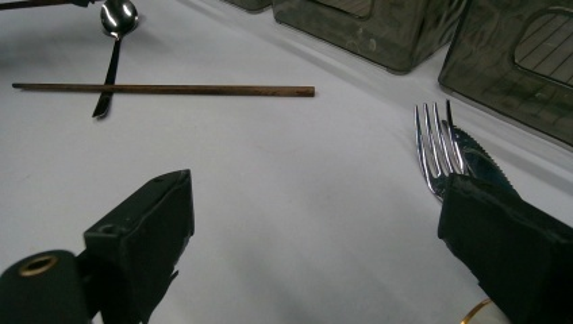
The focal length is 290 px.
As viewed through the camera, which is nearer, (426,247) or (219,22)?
(426,247)

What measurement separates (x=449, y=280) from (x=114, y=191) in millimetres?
179

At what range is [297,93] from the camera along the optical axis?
207 millimetres

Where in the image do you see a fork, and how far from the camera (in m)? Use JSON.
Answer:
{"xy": [435, 145], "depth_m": 0.168}

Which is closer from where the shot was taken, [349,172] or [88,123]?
[349,172]

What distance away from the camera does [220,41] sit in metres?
0.27

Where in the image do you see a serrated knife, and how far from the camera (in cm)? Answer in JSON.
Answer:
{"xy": [483, 162], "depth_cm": 15.5}

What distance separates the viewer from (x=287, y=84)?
0.719 ft

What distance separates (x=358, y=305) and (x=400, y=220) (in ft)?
0.15

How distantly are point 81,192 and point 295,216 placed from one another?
12.9cm

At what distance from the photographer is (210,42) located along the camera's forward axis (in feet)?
0.89

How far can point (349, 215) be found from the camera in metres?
0.15

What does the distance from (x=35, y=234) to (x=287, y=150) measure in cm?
14.5

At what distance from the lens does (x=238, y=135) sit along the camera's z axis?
0.19 metres

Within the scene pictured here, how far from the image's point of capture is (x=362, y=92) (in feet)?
0.67

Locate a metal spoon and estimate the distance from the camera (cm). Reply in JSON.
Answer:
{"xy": [115, 34], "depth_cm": 29.7}

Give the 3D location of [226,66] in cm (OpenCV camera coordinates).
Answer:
(-4.9, -7.8, 24.2)

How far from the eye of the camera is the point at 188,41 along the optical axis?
277mm

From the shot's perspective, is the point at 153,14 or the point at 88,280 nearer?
the point at 88,280

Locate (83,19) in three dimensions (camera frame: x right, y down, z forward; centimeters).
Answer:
(-23.4, -16.4, 33.5)
